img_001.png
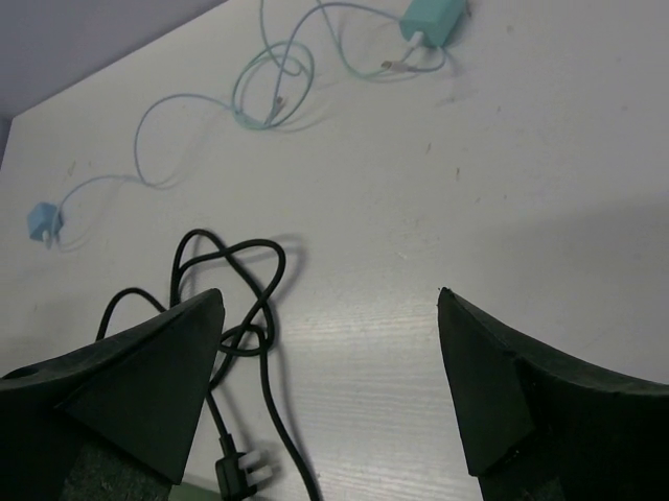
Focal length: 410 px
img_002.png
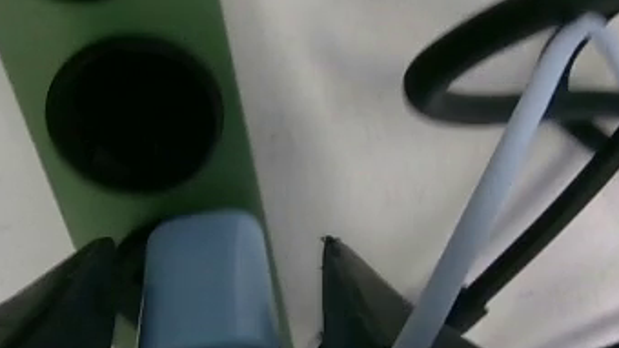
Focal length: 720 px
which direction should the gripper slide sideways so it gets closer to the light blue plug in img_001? right
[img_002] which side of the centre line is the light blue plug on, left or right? left
